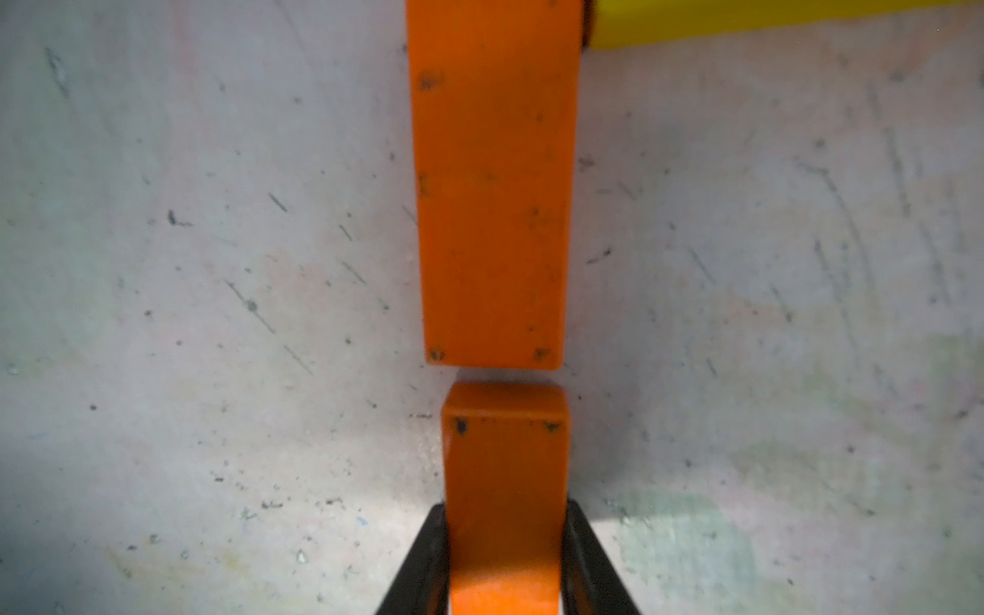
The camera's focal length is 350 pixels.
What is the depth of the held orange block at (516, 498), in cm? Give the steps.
Real span ≈ 2.8 cm
Edge pixels: (446, 498), (567, 498)
Span in the image = 567 - 446 = 121 px
Distance = focal length * real span / span in the image = 350 * 2.8 / 121 = 8.1 cm
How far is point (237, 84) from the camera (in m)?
0.078
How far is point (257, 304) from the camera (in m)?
0.093
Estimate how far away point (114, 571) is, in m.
0.130
